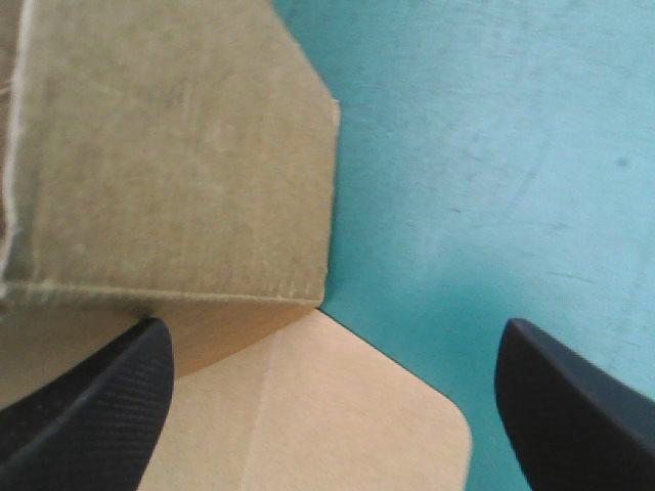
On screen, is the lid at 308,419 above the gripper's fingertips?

no

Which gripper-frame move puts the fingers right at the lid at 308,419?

0.010 metres left; 0.104 metres down; 0.094 metres forward

